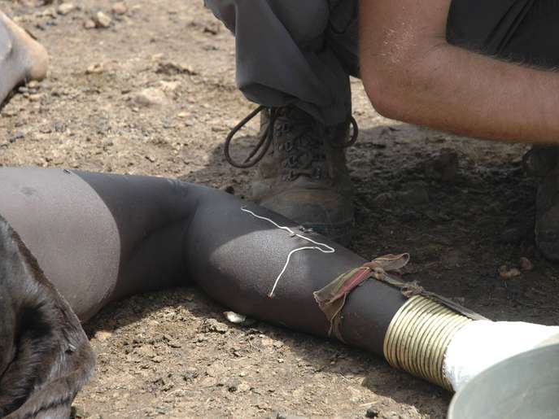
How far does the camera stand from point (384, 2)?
3.66 m

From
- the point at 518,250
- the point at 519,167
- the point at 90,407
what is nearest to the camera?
the point at 90,407

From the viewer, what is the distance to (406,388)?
342cm

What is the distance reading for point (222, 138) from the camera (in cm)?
576

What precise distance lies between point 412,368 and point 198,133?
2550mm

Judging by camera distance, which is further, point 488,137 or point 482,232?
point 482,232

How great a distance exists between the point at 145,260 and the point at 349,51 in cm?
91

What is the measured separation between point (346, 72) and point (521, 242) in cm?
67

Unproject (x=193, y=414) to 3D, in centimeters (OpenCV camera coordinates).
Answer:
(-16, 38, 327)

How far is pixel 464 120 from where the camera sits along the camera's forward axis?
3777 mm

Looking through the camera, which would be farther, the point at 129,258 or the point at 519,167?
the point at 519,167

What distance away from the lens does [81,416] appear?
330 centimetres

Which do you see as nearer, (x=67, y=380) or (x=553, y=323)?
(x=67, y=380)

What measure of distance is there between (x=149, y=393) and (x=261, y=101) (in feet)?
4.00

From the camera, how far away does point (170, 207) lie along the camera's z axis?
4048mm

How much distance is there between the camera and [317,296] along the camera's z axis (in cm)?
360

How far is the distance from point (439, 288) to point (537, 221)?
439mm

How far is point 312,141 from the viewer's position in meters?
4.70

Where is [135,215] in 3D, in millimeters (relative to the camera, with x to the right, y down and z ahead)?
(-316, 13, 3890)

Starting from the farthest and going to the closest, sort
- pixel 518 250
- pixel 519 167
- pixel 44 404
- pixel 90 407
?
pixel 519 167, pixel 518 250, pixel 90 407, pixel 44 404

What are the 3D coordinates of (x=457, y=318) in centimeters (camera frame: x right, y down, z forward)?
(34, 21, 341)

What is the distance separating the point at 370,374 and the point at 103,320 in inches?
28.1

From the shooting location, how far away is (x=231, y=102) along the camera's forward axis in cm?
622
